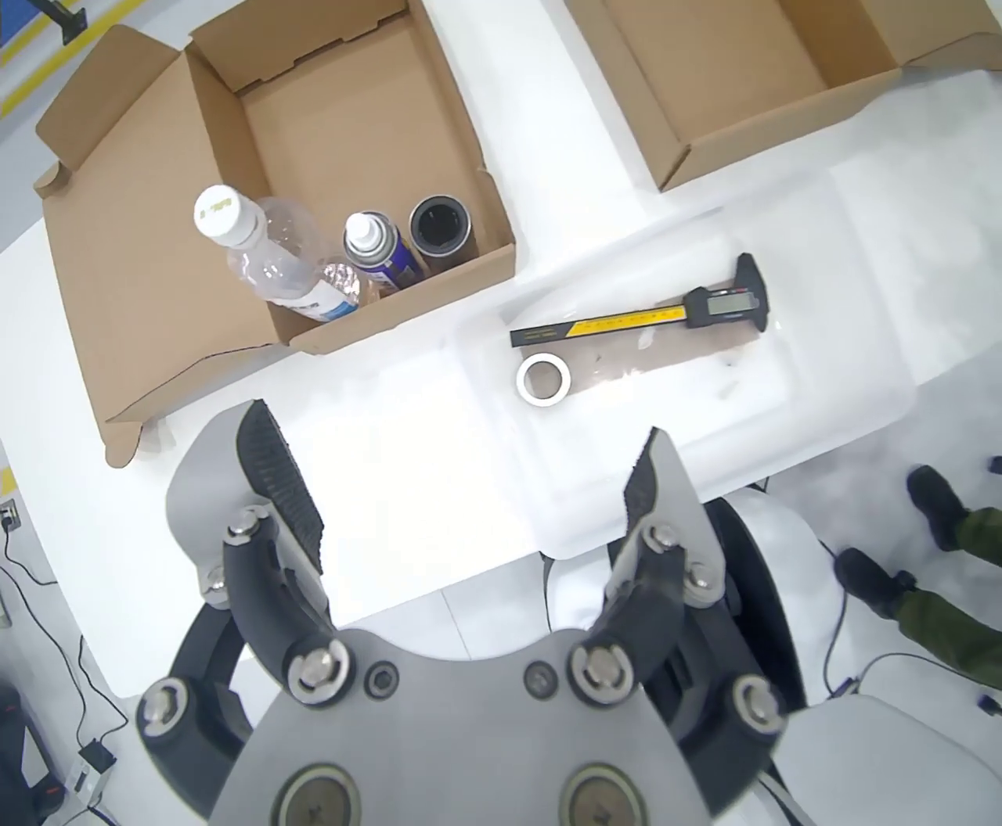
the spray can near 373,245_width	4 centimeters.
less depth (the spray can near 373,245 vs the bottle near 279,253)	The bottle.
the bottle near 279,253 real width	6 centimeters.
the bottle near 279,253 real-world length	13 centimeters.
width of the black cylinder near 443,239	5 centimeters.
